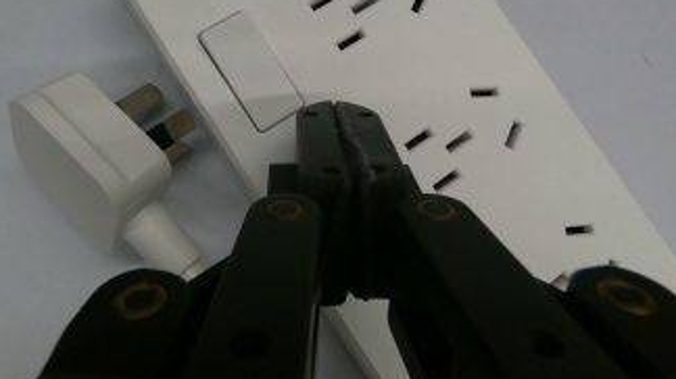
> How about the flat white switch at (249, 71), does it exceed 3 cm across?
nope
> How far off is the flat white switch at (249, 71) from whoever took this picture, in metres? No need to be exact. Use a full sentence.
The flat white switch at (249, 71) has a depth from the camera of 0.11 m.
